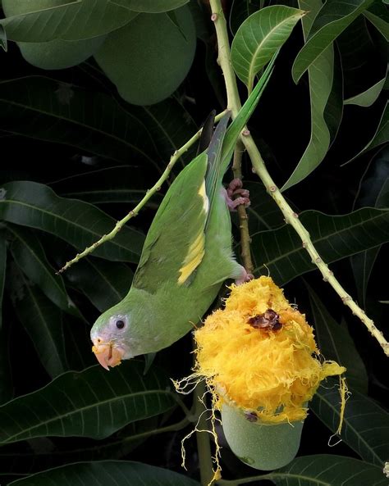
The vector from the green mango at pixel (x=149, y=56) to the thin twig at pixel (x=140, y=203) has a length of 14.7 centimeters.
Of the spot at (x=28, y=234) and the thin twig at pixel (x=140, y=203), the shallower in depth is the thin twig at pixel (x=140, y=203).
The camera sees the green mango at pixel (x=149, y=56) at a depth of 80.4 centimeters.
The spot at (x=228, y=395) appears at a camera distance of 64.5 centimeters.
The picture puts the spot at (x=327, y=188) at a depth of 93.2 centimeters.
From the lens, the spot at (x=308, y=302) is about 94.1 centimeters away.
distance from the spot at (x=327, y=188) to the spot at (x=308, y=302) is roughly 9.3 centimeters
